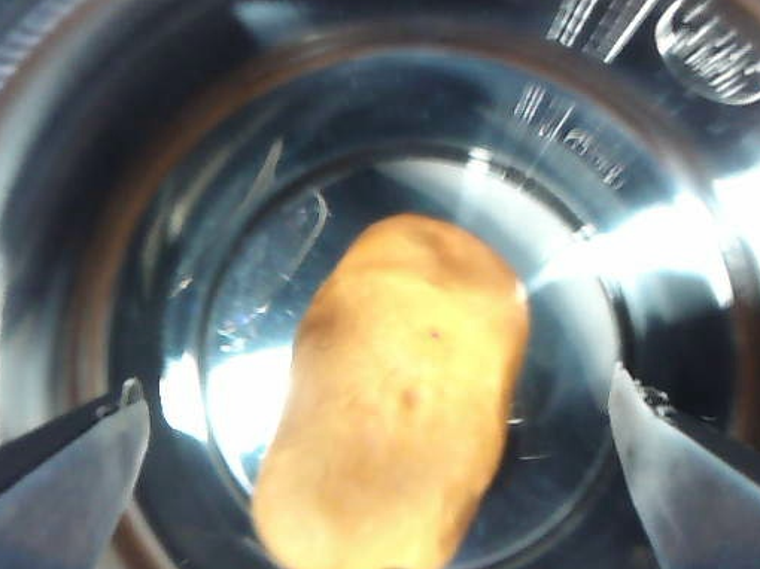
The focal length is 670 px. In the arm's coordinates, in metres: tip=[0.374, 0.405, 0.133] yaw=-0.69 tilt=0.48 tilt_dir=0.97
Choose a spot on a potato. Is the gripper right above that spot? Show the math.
Potato: at (394, 399)
Spot straight below the gripper: (386, 395)
Gap right in the image: about 0.002 m
Gap up in the image: about -0.001 m
Image right, in the arm's axes = (cos(yaw), sin(yaw)) = (cos(-0.69), sin(-0.69)) = (0.771, -0.637)
Image up, in the arm's axes = (-sin(yaw), cos(yaw)) = (0.637, 0.771)
Move = gap right * image right + gap up * image up = 0.002 * (0.771, -0.637) + (-0.001) * (0.637, 0.771) = (0.001, -0.002) m
Target = tip + move = (0.374, 0.405) + (0.001, -0.002) = (0.375, 0.403) m
Length of the move = sqrt(0.001^2 + (-0.002)^2) = 0.002 m
Lined up (within 0.02 m)? 0.002 < 0.02, so yes
